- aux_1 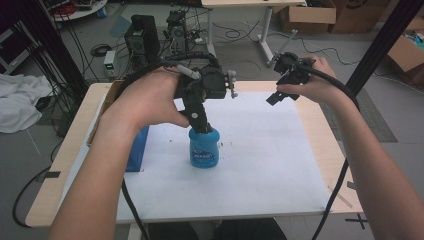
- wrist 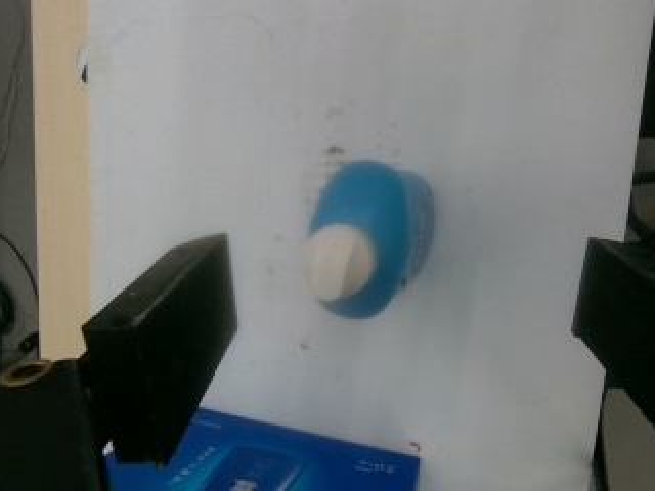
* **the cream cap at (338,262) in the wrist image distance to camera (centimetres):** 19.3
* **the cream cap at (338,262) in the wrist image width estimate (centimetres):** 3.1
